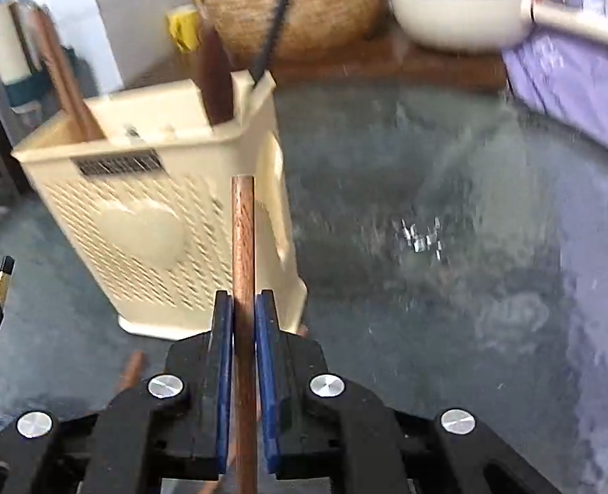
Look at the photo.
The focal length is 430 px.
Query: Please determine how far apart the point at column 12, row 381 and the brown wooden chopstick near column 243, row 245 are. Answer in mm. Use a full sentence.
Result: The vector from the point at column 12, row 381 to the brown wooden chopstick near column 243, row 245 has a length of 268 mm.
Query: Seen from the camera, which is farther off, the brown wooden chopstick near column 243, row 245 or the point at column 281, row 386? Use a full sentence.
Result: For the brown wooden chopstick near column 243, row 245 versus the point at column 281, row 386, the deeper object is the brown wooden chopstick near column 243, row 245.
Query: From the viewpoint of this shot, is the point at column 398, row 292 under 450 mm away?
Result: Yep
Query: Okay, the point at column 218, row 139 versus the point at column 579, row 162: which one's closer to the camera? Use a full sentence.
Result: Weighing the point at column 218, row 139 against the point at column 579, row 162 for camera distance, the nearer is the point at column 218, row 139.
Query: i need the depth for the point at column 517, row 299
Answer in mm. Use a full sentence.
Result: The camera depth at the point at column 517, row 299 is 271 mm.
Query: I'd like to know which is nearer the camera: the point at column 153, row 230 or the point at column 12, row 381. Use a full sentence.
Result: Between the point at column 12, row 381 and the point at column 153, row 230, the nearer to the camera turns out to be the point at column 153, row 230.
